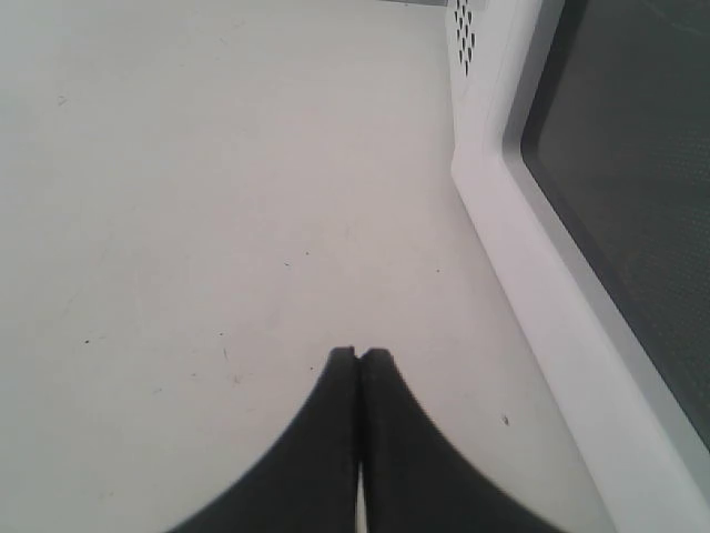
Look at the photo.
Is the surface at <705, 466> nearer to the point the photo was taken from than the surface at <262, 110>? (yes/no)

yes

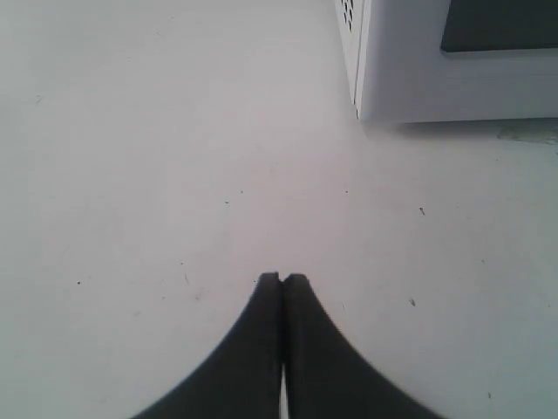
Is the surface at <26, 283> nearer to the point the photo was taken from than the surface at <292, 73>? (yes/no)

yes

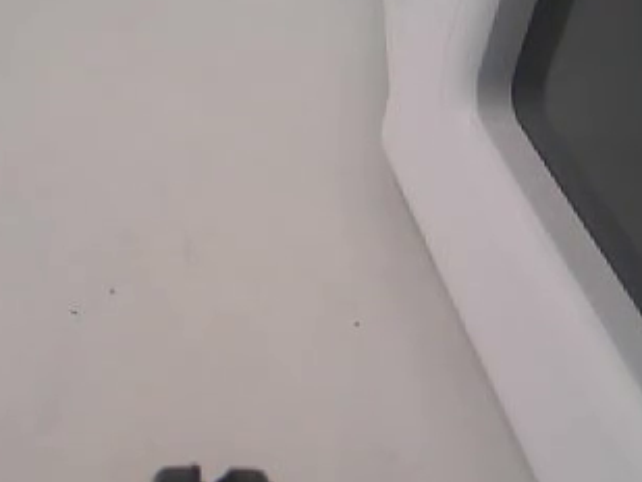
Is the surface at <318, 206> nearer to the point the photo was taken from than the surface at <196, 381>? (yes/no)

no

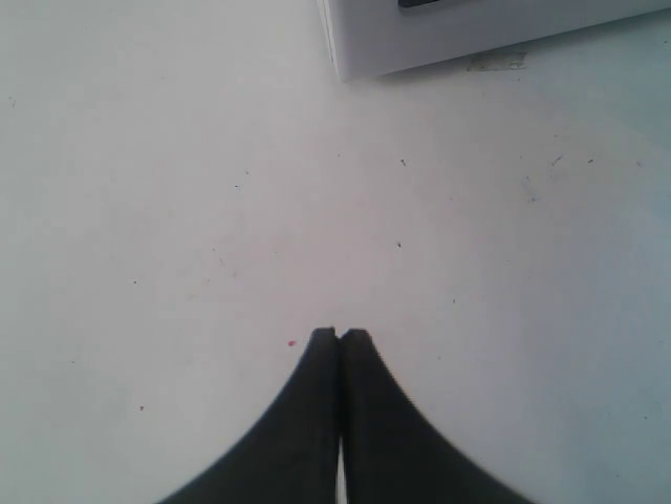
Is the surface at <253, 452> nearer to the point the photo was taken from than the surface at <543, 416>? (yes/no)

yes

